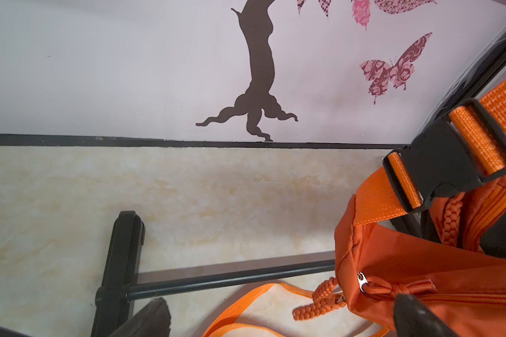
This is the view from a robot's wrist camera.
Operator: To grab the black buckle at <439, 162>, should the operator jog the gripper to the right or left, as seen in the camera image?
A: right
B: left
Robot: A: right
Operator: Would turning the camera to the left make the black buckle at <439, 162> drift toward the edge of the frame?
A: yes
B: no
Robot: A: yes
